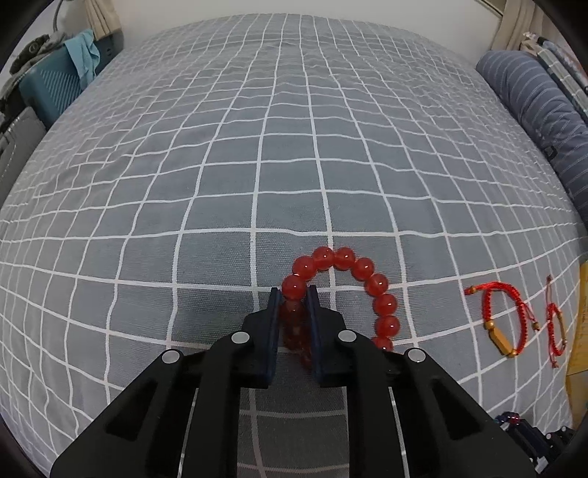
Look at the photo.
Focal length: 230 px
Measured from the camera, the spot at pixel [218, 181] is 0.17 metres away.
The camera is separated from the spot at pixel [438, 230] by 0.15 metres.
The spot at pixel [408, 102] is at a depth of 0.28 metres.
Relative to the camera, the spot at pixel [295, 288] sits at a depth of 0.12 metres.
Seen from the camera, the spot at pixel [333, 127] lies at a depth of 0.21 metres.
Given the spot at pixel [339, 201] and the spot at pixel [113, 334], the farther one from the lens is the spot at pixel [339, 201].
